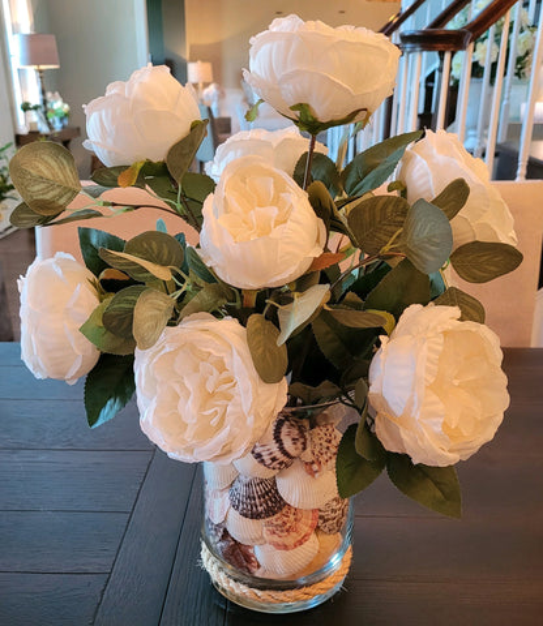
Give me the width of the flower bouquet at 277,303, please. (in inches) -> 16.5in.
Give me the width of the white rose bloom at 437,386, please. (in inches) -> 4.6in.
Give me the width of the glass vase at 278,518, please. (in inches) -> 5.3in.
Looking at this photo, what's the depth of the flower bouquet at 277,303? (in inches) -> 29.0in.
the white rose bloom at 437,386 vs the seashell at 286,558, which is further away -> The seashell.
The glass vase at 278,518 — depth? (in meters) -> 0.847m.
